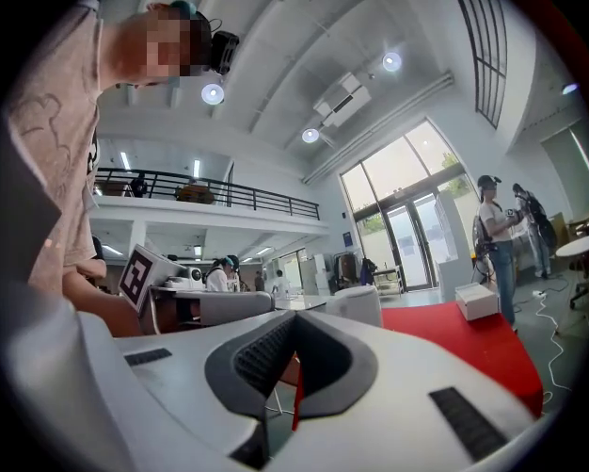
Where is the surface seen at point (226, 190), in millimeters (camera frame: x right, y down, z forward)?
(-1555, -1029, 2981)

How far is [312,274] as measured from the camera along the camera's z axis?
4.149 metres

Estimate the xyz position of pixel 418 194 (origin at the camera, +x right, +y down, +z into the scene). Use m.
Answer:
(2.859, -0.963, 2.589)

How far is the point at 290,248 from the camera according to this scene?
16.818 feet

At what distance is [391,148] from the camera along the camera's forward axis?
3.017m

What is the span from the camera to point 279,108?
10.021ft

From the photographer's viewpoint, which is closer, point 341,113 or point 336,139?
point 341,113

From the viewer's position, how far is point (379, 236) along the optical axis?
3.383 m

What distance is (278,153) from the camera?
4.227 meters

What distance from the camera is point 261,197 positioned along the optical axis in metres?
3.524

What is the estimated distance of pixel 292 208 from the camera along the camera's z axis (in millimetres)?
4038

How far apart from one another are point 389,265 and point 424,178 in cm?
225.2

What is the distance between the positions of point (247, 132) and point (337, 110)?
270.7cm

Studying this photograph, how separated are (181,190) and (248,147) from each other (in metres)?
2.292

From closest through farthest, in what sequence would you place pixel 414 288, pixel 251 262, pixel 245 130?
1. pixel 414 288
2. pixel 245 130
3. pixel 251 262

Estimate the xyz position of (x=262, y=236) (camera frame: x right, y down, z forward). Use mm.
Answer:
(-876, 0, 3773)

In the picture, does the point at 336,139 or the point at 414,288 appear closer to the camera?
the point at 414,288

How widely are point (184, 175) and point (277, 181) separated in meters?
2.463

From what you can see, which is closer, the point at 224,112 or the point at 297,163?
the point at 224,112

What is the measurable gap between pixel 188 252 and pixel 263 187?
2909 millimetres

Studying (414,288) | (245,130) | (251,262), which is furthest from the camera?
(251,262)

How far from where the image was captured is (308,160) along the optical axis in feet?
15.973

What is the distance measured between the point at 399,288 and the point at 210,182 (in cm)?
475.5
